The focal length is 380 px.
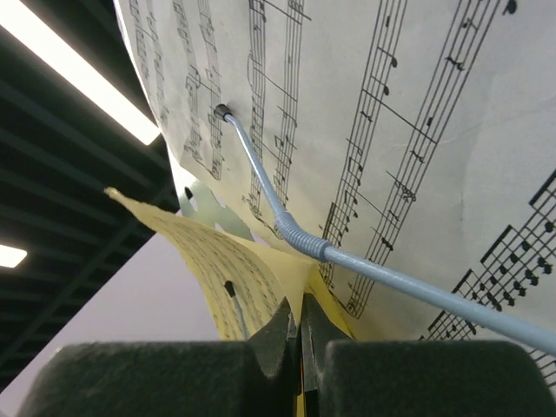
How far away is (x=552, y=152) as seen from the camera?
6.6cm

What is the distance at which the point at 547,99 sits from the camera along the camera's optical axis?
6.3 centimetres

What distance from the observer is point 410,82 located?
87 millimetres

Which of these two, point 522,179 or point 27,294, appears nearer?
point 522,179

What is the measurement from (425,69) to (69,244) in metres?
2.264

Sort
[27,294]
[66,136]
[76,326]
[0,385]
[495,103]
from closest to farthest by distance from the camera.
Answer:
1. [495,103]
2. [76,326]
3. [66,136]
4. [27,294]
5. [0,385]

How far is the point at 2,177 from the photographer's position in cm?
158.8

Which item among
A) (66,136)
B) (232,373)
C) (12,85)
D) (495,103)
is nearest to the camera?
(232,373)

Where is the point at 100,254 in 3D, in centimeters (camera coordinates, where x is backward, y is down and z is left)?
(-222.3, 26.2, 101.1)

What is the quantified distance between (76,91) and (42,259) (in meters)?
0.890

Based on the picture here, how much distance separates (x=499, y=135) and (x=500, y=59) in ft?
0.048

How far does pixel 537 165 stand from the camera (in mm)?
69

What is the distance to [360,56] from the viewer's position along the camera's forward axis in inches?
3.86

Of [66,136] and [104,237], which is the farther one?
[104,237]

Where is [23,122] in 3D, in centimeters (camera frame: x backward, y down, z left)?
(-153.7, -33.6, 98.6)

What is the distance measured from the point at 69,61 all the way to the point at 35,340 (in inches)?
64.56

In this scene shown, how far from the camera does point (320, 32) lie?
0.352ft

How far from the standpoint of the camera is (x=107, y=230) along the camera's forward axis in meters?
2.182

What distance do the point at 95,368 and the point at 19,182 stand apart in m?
1.923

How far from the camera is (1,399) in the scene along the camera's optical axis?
686 mm

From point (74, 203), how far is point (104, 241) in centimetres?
36.3

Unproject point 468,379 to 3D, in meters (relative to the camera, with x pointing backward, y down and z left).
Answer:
(-0.039, 0.019, -0.021)

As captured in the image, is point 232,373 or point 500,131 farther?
point 500,131
